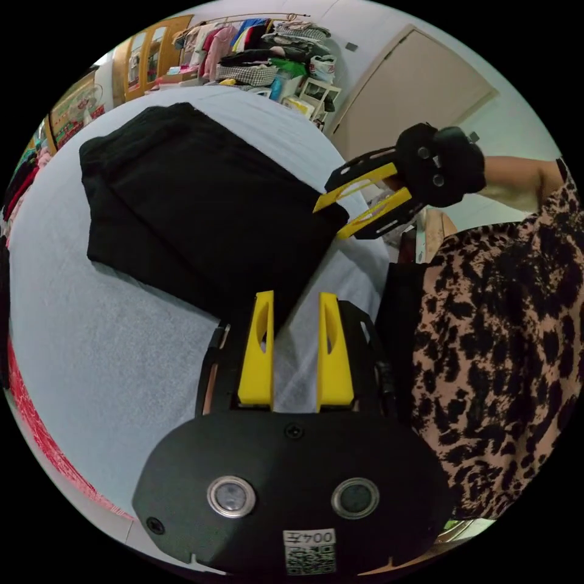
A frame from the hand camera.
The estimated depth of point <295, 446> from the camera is four centimetres.
